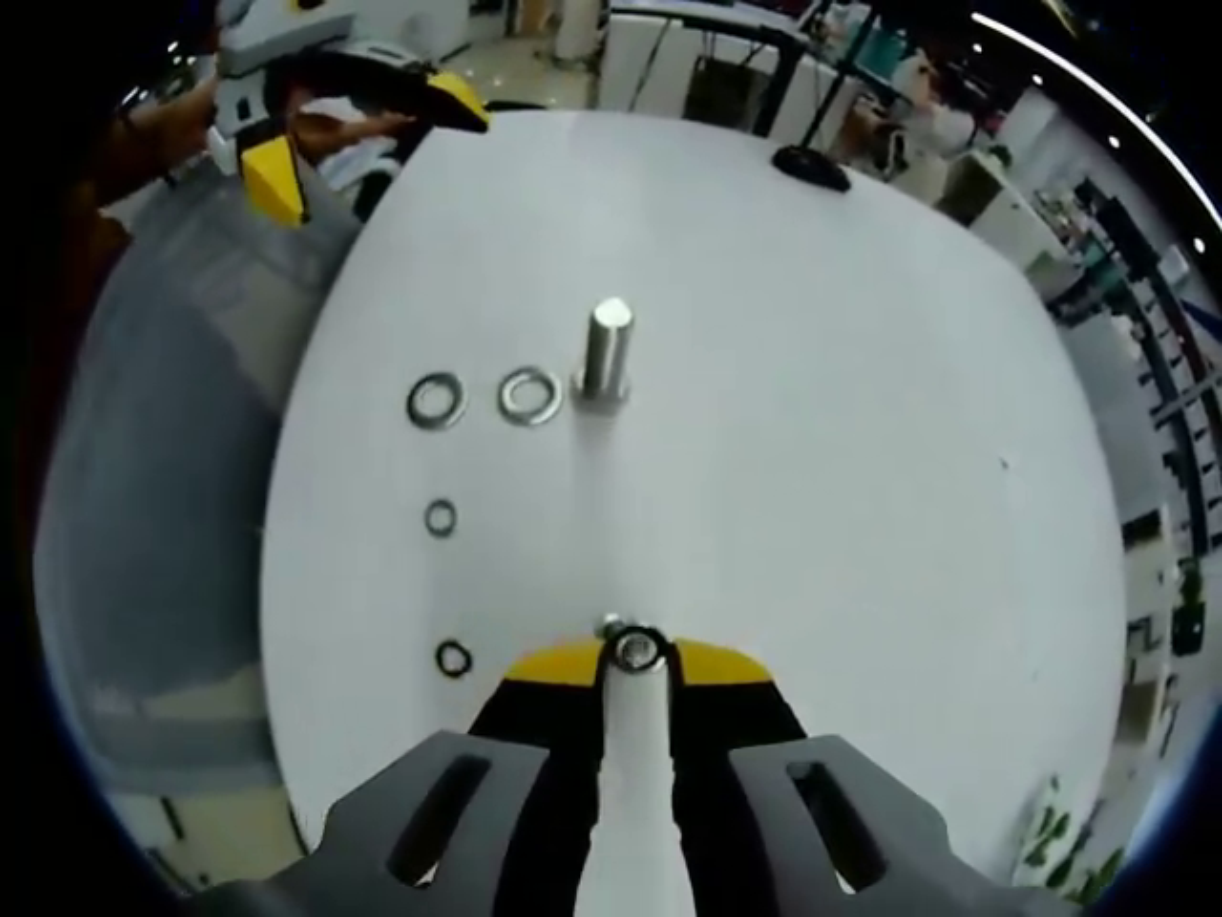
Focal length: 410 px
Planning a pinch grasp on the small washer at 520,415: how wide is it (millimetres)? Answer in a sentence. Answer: The small washer at 520,415 measures 35 mm across.
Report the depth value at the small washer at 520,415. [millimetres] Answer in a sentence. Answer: The camera depth at the small washer at 520,415 is 211 mm.
